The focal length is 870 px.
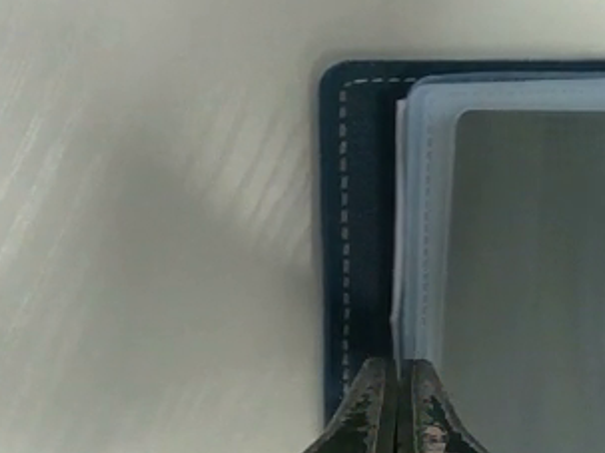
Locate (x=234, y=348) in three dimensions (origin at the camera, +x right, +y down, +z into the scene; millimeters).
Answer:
(-11, 21, 153)

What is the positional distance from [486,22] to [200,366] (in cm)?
7.9

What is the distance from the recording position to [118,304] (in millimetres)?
145

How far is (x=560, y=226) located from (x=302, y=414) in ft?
0.194

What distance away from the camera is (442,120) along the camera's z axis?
145 millimetres

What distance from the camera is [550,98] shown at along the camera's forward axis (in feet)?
0.499

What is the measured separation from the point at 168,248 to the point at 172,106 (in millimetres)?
23

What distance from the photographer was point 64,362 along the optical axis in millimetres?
145

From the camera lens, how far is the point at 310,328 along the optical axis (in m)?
0.156

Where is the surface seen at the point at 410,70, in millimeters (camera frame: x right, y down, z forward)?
(19, -27, 149)

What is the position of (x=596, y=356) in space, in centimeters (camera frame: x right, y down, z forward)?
(5.9, 2.6, 16.6)

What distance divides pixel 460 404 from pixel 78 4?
0.305 feet

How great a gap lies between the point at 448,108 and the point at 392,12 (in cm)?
1.9

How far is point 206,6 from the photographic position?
5.49 inches

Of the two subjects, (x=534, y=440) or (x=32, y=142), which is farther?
(x=534, y=440)

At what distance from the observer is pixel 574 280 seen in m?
0.160

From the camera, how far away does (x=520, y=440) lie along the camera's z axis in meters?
0.164

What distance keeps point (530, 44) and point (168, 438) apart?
0.314 feet

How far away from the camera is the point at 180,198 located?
145 mm

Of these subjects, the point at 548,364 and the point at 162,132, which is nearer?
the point at 162,132
